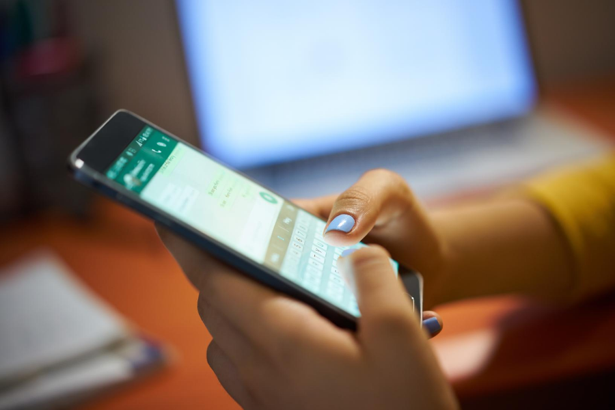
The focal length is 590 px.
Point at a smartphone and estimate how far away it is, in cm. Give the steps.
Position in the image: (221, 214)
Endpoints: (90, 137), (421, 312)
Size in pixels = sqrt((421 - 90)^2 + (312 - 137)^2) = 374 px
Actual size: about 13.5 cm
Depth = focal length * actual size / size in pixels = 590 * 13.5 / 374 = 21.3 cm
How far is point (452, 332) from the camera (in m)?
0.30
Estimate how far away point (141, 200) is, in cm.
19.8
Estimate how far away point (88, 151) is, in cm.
20.2
